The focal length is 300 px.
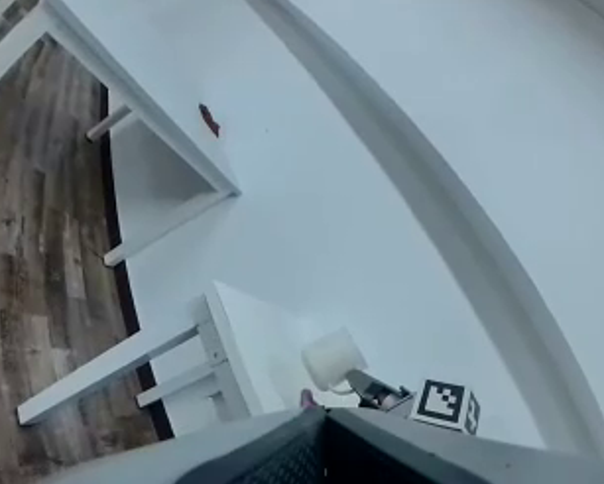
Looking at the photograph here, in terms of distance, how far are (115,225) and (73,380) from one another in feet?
3.318

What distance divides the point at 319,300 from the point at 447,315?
0.444 m

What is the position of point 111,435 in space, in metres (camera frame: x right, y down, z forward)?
(-0.650, 0.636, 0.795)

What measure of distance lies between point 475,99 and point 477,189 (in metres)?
0.428

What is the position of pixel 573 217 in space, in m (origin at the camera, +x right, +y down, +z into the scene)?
(0.910, -0.098, 0.786)

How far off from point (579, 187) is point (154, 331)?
1346 millimetres

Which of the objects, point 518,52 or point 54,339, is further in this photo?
point 518,52

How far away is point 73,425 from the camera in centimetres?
69.7

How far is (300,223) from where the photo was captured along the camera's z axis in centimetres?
115.4

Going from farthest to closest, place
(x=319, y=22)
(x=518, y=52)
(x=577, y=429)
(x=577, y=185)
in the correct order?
(x=319, y=22) > (x=518, y=52) > (x=577, y=185) > (x=577, y=429)

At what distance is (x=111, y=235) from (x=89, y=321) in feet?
1.664

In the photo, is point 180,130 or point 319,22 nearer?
point 180,130

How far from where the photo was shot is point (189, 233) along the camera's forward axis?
125.3cm

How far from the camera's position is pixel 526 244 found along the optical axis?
0.796m

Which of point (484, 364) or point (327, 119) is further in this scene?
point (327, 119)

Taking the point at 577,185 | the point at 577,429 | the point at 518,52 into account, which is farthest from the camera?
the point at 518,52

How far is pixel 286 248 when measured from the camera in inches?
44.37

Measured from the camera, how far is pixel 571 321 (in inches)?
26.83

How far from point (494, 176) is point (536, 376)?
27.39 inches

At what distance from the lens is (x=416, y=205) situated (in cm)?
107.7

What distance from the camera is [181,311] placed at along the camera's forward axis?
52.0 cm

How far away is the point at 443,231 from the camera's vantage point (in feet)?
3.344

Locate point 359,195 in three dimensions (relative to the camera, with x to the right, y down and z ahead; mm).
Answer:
(220, -182, 1141)
